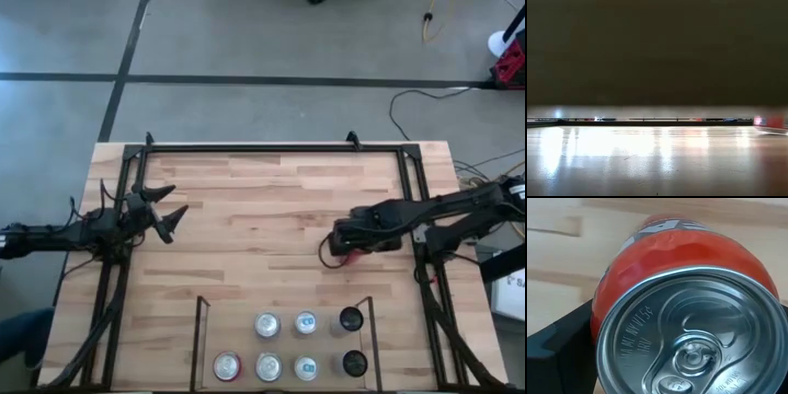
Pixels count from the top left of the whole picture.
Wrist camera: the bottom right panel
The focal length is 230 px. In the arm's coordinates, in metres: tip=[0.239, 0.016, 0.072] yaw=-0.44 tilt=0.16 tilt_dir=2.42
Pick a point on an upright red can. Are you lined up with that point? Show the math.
Upright red can: pixel (692, 335)
Going straight down, the gripper lands at: (682, 307)
Offset right in the picture ≈ 0.005 m
Offset up in the picture ≈ 0.012 m (as if seen from straight overhead; perspective puts the point's pixel below the landing spot)
Picture right, in the arm's axes = (cos(yaw), sin(yaw)) = (cos(-0.44), sin(-0.44)) = (0.905, -0.426)
Picture up, in the arm's axes = (-sin(yaw), cos(yaw)) = (0.426, 0.905)
Move = offset right * picture right + offset up * picture up = 0.005 * (0.905, -0.426) + 0.012 * (0.426, 0.905) = (0.010, 0.009) m
Target = tip + move = (0.239, 0.016) + (0.010, 0.009) = (0.249, 0.025) m
Distance to move = sqrt(0.010^2 + 0.009^2) = 0.013 m
Lined up (within 0.02 m)? 0.013 < 0.02, so yes
